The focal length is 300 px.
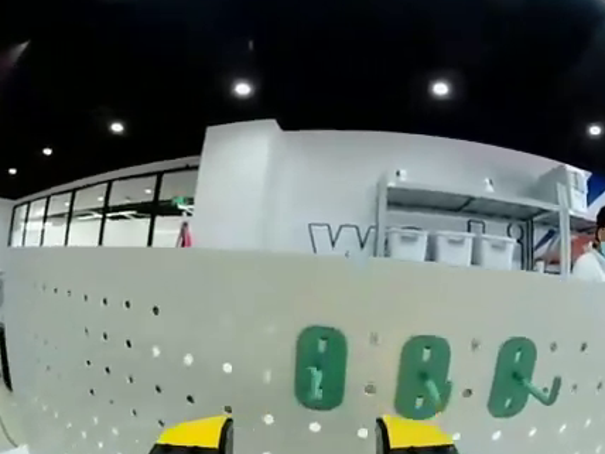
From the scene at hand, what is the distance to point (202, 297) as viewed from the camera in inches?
6.10

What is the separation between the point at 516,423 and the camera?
0.104 metres

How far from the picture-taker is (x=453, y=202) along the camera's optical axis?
2.168m

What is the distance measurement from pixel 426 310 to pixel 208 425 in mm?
108

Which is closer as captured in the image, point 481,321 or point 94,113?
point 481,321

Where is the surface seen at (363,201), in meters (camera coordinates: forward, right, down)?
(2.631, 0.543, -0.235)

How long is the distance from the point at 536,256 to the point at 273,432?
2978 mm

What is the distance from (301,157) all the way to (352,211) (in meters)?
0.727

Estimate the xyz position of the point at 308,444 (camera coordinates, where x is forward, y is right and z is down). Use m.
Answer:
(0.128, 0.003, 0.114)

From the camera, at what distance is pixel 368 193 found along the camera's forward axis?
264.1cm

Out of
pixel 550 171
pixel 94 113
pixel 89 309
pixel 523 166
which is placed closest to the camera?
pixel 89 309

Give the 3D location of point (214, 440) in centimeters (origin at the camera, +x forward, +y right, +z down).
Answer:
(7.7, -3.0, 6.9)

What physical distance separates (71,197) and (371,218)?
5.008m

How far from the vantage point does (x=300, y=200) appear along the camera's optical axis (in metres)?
2.753

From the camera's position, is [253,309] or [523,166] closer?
[253,309]

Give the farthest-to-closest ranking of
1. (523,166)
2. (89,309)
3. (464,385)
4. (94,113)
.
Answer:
(94,113), (523,166), (89,309), (464,385)

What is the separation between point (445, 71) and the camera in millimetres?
2122

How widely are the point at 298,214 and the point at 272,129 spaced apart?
2.770 ft

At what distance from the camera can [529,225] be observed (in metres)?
2.230

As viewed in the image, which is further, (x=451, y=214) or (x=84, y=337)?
(x=451, y=214)

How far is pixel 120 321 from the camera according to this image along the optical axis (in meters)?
0.167

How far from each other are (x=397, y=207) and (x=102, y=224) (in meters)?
4.127

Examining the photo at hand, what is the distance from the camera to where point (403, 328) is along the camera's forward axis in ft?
0.426
